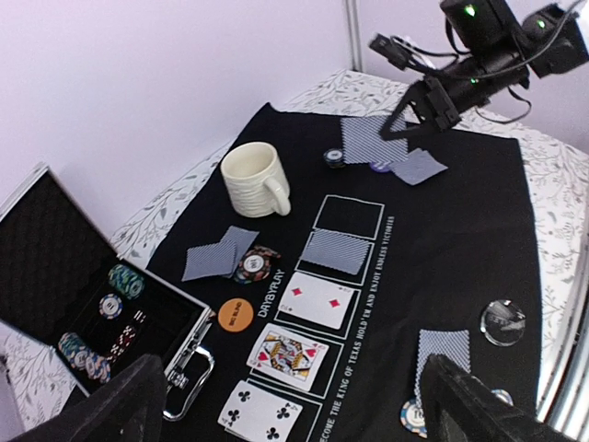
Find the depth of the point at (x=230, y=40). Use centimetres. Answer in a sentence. The point at (x=230, y=40) has a depth from the camera of 56 cm.
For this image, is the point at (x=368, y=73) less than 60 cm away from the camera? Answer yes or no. no
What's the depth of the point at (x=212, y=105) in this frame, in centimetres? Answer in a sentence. The point at (x=212, y=105) lies at roughly 61 cm from the camera.
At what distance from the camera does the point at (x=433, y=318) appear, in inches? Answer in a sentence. In camera coordinates, the point at (x=433, y=318) has a depth of 14 in.
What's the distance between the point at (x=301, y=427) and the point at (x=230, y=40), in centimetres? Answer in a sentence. The straight-line distance between the point at (x=301, y=427) and the point at (x=230, y=40) is 66 cm.
